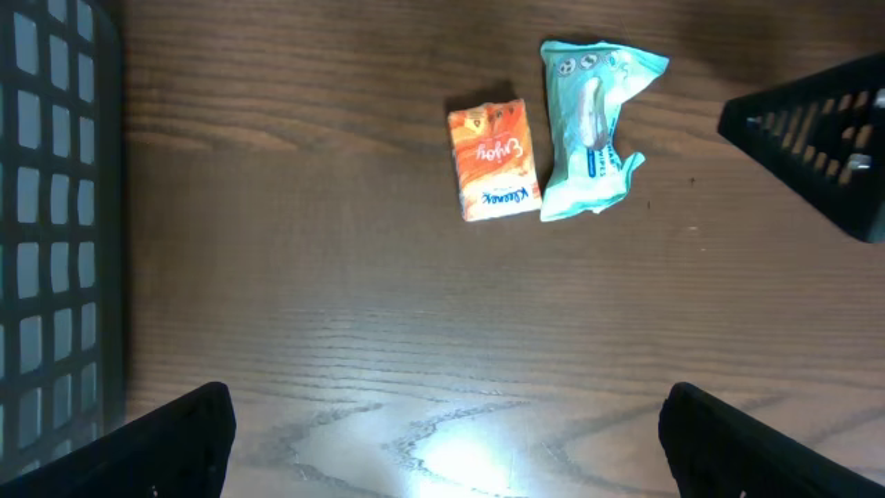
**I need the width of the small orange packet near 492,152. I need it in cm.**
approx. 4.9 cm

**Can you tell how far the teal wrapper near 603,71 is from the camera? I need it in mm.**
approx. 284 mm

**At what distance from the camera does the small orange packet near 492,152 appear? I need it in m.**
approx. 0.292 m

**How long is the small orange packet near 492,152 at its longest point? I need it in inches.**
approx. 2.9 in

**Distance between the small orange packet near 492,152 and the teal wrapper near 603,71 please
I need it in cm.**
approx. 8.6 cm

